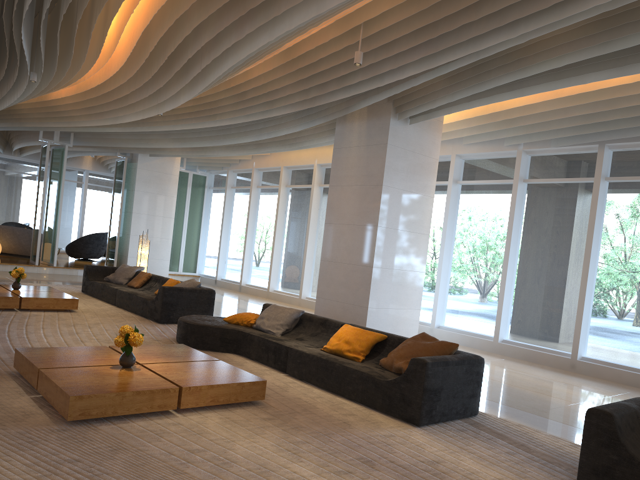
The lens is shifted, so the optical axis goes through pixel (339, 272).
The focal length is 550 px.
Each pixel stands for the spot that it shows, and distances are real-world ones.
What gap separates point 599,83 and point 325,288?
4950 millimetres

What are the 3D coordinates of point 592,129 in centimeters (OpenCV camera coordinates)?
(371, -209, 813)

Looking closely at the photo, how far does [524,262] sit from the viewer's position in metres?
9.48

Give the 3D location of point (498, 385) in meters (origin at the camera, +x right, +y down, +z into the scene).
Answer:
(1.97, 1.41, 6.87)

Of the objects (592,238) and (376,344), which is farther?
(592,238)

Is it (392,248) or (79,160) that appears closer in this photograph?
(392,248)

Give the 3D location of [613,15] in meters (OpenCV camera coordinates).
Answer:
(2.44, -2.28, 4.93)

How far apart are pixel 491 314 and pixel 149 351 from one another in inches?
252

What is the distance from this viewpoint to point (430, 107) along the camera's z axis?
7.56 meters

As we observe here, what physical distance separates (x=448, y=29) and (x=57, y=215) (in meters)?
12.6

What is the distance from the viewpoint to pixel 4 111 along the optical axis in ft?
42.8

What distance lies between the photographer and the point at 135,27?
7.77 m

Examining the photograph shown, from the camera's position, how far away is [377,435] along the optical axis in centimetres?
433

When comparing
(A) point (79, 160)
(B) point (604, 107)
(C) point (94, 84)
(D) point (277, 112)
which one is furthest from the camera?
(A) point (79, 160)

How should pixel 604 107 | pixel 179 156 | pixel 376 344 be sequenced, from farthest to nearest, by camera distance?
1. pixel 179 156
2. pixel 604 107
3. pixel 376 344

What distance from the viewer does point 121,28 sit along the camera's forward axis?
24.9ft

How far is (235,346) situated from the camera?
6795 millimetres

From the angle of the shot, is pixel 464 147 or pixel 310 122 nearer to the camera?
pixel 310 122

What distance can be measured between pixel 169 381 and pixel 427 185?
588cm

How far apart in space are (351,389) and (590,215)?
17.4 ft

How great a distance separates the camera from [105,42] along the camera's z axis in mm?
9047

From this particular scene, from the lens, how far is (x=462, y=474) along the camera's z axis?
3725 mm

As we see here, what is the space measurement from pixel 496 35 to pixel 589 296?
488 centimetres
